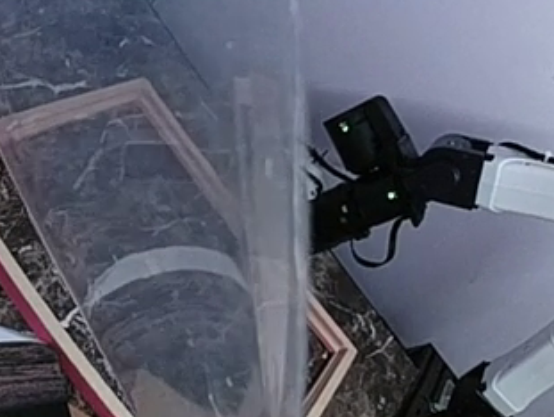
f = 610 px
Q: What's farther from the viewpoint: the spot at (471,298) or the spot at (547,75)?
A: The spot at (471,298)
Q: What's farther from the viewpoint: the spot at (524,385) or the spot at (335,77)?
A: The spot at (335,77)
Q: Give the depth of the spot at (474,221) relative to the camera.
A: 842mm
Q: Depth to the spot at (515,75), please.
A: 758mm
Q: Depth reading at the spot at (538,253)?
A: 812mm
